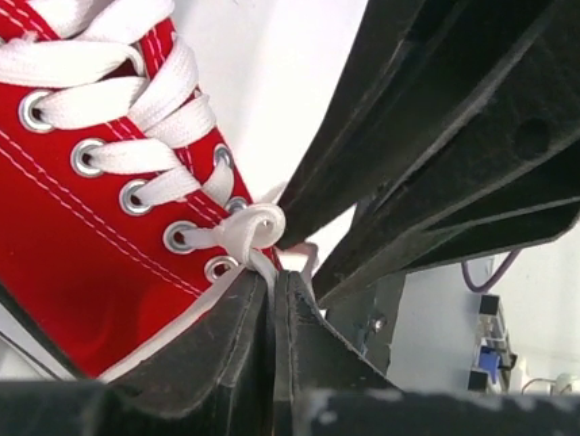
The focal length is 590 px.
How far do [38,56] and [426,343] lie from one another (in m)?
0.543

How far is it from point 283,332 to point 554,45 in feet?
0.250

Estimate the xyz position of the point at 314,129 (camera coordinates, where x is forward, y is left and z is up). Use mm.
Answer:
(341, -14, 52)

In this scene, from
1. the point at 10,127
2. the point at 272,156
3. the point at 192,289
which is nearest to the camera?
the point at 10,127

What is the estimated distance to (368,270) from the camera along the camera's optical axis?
0.163 metres

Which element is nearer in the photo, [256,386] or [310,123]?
[256,386]

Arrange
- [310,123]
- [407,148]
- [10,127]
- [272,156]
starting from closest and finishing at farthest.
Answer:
[10,127] → [407,148] → [272,156] → [310,123]

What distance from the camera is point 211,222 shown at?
6.54 inches

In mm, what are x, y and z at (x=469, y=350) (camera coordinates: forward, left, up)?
(839, -258, -189)

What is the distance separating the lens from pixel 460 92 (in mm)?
144

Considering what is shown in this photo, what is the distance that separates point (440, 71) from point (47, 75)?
9.2cm

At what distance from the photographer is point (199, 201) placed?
0.531 ft

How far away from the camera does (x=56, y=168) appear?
14.2cm

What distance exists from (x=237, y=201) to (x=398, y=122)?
0.051 meters

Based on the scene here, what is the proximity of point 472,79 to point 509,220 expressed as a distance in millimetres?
51

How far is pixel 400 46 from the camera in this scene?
142 mm

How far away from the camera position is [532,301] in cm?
240.4

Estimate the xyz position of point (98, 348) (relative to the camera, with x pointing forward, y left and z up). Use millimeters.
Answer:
(167, 55, -37)

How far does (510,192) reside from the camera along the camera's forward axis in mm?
159

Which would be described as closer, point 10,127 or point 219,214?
point 10,127

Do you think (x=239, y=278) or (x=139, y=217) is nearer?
(x=239, y=278)

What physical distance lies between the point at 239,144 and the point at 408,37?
0.470ft

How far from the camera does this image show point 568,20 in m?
0.109
